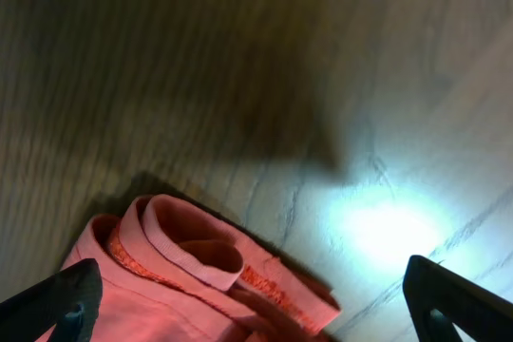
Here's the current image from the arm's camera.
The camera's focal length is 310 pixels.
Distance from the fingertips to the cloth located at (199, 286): 42 millimetres.
